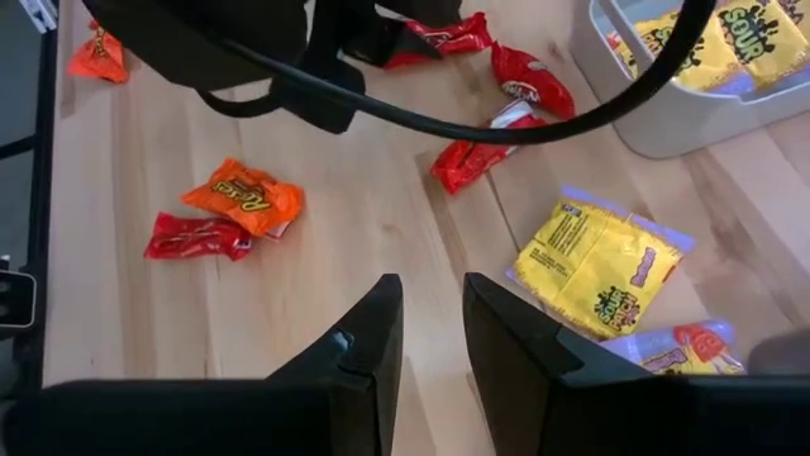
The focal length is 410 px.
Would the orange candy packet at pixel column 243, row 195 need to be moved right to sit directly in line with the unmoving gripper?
yes

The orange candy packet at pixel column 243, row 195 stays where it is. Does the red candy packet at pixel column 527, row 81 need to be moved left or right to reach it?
left

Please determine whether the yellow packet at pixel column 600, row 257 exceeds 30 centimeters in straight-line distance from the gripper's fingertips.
no

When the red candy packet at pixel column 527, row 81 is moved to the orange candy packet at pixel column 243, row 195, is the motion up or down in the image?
down

